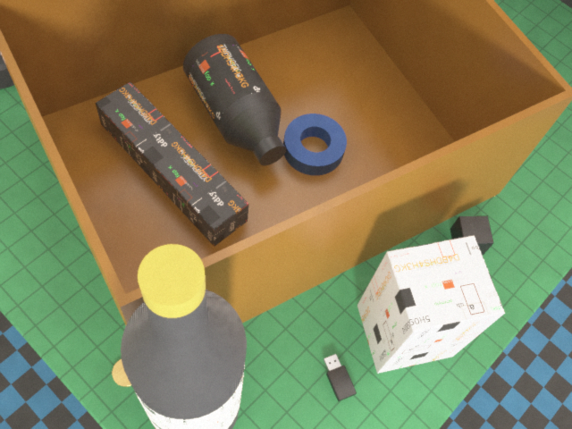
> From where this photo was taken, how far away is the cube at pixel (474, 229) in cm?
around 63 cm
> Which of these two is further from the camera: pixel (399, 162), pixel (251, 365)?
pixel (399, 162)
> For this image, determine the depth of the box at pixel (172, 164). [cm]
around 62 cm
> what is distance between the box at pixel (172, 164) and the bottle at pixel (235, 96)
[cm]
around 9 cm
